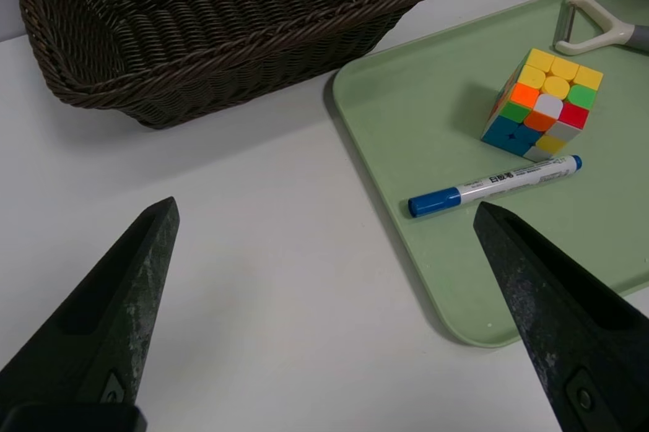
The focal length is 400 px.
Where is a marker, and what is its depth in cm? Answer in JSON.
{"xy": [493, 185], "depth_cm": 31.3}
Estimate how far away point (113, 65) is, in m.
0.352
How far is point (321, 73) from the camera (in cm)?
37.4
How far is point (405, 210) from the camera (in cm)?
32.6
